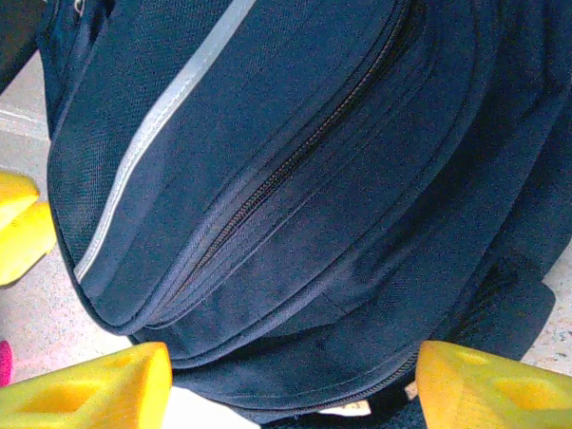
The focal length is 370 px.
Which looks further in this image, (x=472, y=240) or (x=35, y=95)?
(x=35, y=95)

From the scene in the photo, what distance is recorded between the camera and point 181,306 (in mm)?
140

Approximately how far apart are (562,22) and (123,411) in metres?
0.176

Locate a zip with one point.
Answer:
(295, 154)

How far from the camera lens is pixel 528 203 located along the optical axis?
5.31 inches

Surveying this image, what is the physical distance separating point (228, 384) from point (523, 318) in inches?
4.55

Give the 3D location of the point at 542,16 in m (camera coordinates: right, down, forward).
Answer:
(0.089, -0.069, 0.130)

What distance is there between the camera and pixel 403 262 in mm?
131

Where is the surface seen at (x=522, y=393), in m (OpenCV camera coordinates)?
(0.046, 0.035, 0.070)

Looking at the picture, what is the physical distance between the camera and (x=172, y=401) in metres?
0.312

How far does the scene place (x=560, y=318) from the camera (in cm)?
16.3

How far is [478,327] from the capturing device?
129 mm

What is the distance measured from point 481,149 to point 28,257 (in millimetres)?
294

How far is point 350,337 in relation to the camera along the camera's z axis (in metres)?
0.137

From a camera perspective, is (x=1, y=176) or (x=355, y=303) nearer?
(x=355, y=303)

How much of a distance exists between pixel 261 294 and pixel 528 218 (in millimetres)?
101

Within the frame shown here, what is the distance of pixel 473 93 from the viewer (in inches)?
4.48

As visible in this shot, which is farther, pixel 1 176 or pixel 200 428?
pixel 200 428
